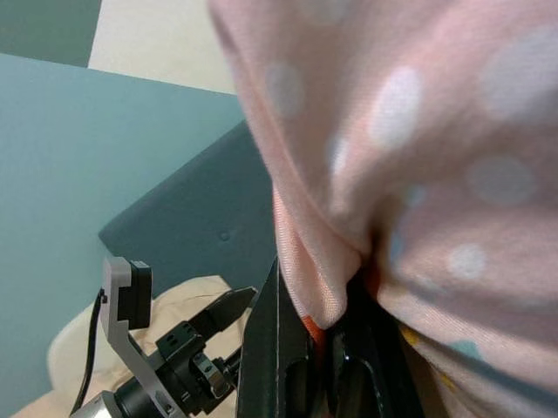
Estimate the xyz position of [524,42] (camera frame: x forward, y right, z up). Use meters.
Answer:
(0.056, 0.039, 0.026)

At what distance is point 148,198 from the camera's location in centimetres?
89.3

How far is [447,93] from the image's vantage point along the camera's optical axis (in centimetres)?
6.2

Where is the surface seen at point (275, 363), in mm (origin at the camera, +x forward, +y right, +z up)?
(63, -1, -28)

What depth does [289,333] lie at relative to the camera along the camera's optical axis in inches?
2.64

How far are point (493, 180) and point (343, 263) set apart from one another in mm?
31

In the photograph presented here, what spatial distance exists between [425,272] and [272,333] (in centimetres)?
3.1

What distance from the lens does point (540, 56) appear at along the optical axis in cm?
5.5

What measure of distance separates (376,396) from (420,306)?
18 millimetres

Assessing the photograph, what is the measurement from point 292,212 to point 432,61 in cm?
3.7

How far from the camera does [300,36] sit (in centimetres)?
6.1

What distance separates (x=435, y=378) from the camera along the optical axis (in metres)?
0.070

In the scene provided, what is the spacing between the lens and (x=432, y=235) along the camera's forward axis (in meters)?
0.062

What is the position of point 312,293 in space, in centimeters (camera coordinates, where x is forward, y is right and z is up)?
(6.7, 0.6, -1.7)

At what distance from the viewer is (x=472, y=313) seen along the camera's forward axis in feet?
0.204

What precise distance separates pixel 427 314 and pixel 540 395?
2.2 cm

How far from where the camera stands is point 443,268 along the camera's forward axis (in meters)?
0.061
